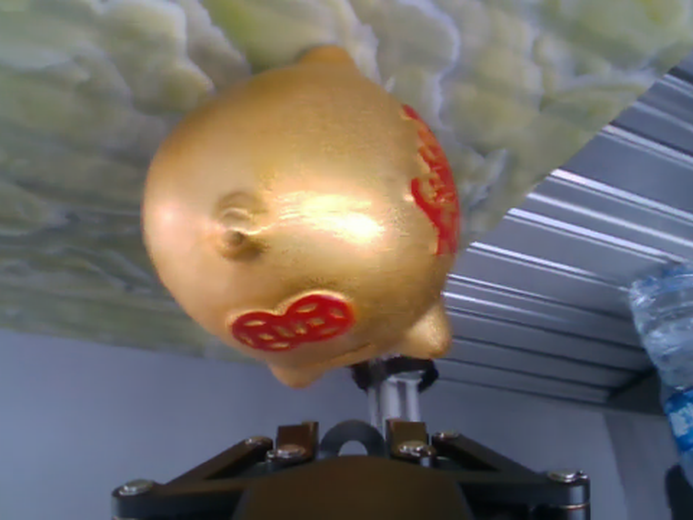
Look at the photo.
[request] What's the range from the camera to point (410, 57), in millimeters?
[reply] ~297 mm
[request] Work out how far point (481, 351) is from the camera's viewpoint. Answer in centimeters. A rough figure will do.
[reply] ~57 cm
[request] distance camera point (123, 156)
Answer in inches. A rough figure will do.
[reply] ~14 in
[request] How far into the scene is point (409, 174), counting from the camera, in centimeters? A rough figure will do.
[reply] ~24 cm
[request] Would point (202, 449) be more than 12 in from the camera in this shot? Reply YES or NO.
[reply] YES
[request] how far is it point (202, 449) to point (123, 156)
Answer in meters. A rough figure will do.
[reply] ~0.39 m
